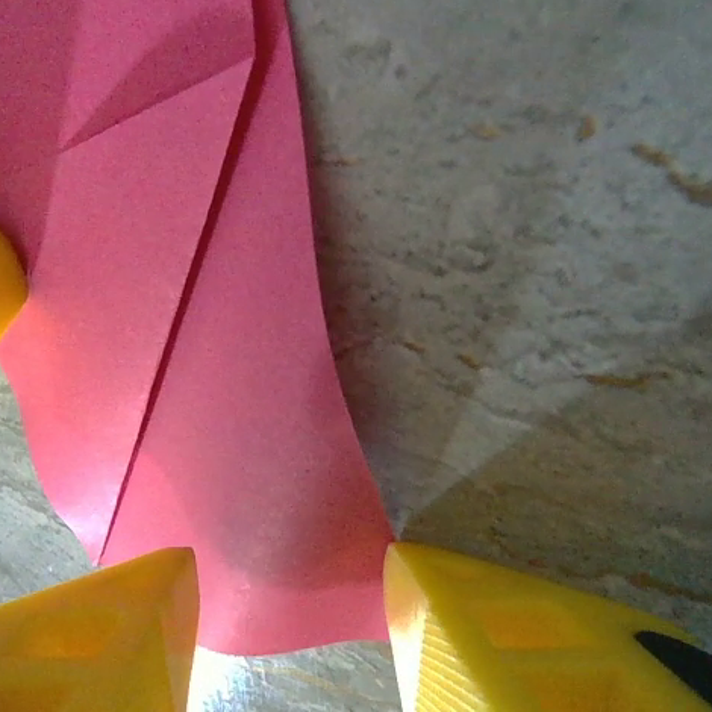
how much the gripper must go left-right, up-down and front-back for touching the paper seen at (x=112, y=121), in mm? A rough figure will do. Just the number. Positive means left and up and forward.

(+26, +65, +21)

